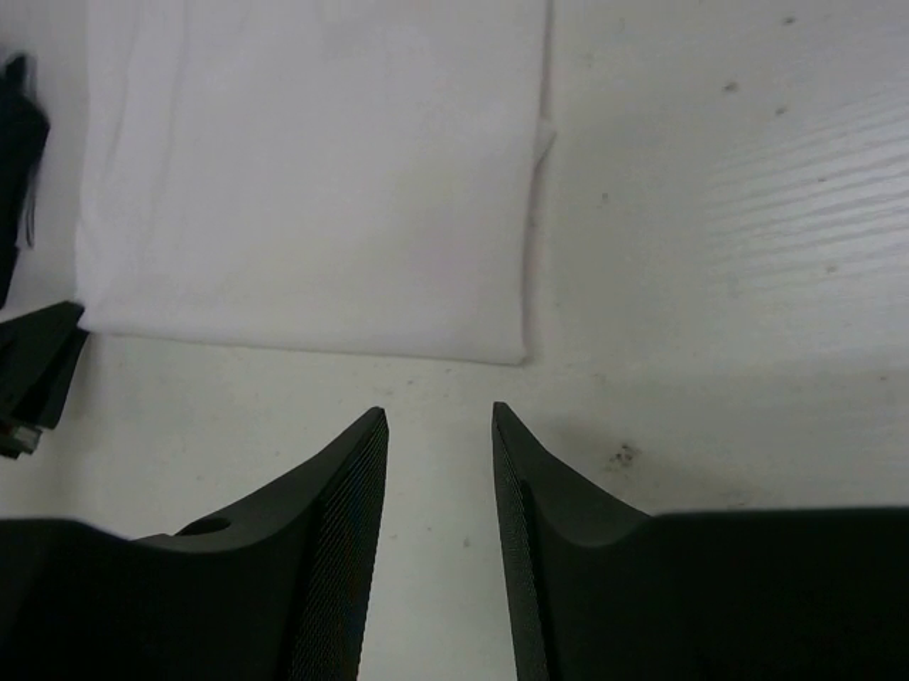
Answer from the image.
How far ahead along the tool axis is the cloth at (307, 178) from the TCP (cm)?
13.7 cm
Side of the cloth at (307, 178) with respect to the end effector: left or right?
left
